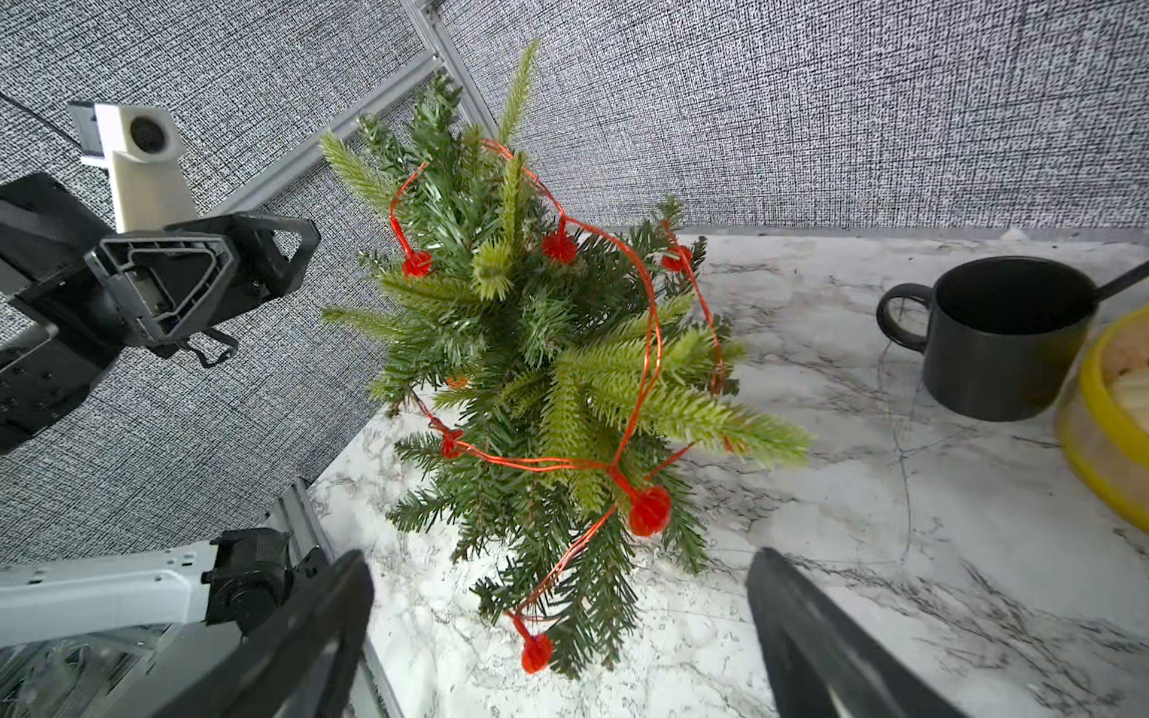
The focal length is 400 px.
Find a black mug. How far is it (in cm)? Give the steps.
Pixel: (1007, 349)
Opposite edges: (1012, 256), (1012, 421)
Span in pixels = 421 − 256 = 165 px
Physical span ≈ 12.2 cm
Depth = focal length × physical span ÷ span in pixels = 400 × 12.2 ÷ 165 = 29.6 cm
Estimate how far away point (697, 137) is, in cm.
59.4
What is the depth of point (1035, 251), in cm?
40.2
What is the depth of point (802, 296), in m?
0.506
